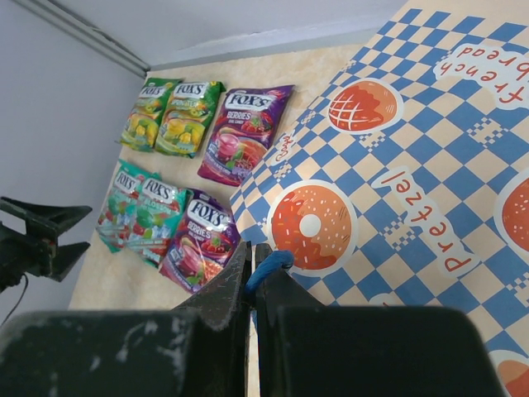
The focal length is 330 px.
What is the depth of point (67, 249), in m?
0.560
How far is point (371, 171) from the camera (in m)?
0.167
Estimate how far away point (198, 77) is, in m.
0.638
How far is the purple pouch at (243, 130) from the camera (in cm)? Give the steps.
Real size ≈ 15.7 cm
Edge pixels: (224, 183), (260, 88)
Size in the image = √((260 − 224)² + (183 − 88)²) = 102 px
Distance = focal length × real size / size in the image = 330 × 15.7 / 102 = 50.8 cm
